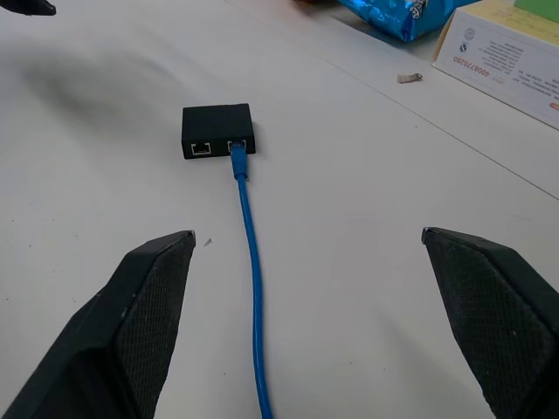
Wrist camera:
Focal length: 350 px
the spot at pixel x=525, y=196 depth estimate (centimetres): 25.7
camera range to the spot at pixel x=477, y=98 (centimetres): 35.0
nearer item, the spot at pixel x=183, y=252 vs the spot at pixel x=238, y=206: spot at pixel x=183, y=252
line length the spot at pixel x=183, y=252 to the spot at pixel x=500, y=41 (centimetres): 36.3
